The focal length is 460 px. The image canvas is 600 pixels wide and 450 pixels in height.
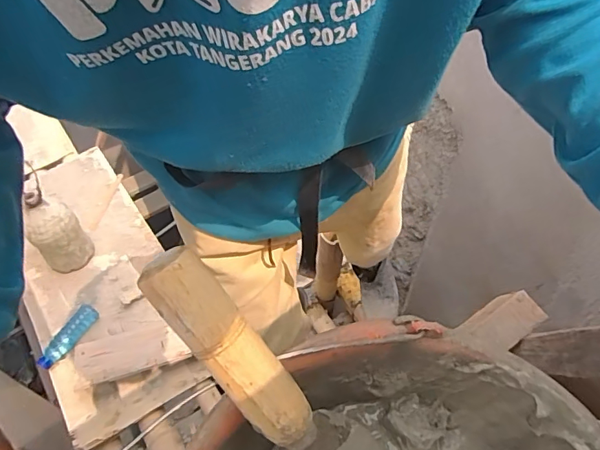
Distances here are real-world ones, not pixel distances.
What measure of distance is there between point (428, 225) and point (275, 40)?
1.604m

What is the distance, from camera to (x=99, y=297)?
1.518 metres

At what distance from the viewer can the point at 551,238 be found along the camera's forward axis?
1.275 metres

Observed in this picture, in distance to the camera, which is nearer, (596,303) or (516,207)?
(596,303)

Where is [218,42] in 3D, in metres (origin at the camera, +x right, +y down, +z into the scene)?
(-0.045, -0.100, 0.252)

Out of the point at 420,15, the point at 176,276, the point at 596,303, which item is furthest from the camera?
the point at 596,303

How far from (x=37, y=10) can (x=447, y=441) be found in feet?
1.219

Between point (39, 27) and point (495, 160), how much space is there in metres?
1.312

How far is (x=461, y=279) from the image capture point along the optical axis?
1640 millimetres

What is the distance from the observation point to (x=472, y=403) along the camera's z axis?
12.55 inches

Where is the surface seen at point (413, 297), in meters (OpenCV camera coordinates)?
(0.491, 0.312, 1.995)

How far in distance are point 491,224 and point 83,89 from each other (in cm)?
136.3

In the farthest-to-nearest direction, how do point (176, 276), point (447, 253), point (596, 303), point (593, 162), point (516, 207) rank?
point (447, 253) > point (516, 207) > point (596, 303) > point (593, 162) > point (176, 276)

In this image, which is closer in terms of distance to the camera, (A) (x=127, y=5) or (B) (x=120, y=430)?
(A) (x=127, y=5)

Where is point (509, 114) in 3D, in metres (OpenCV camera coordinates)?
(0.584, -0.308, 1.286)

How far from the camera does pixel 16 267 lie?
1.203ft

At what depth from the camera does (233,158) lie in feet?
1.187

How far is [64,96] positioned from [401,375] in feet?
0.958

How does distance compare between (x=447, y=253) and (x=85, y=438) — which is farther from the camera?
(x=447, y=253)

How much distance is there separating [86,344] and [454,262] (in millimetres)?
1250

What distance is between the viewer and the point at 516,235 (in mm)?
1347

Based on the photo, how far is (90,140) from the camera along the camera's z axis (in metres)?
2.634

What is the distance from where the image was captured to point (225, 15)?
23.3 cm
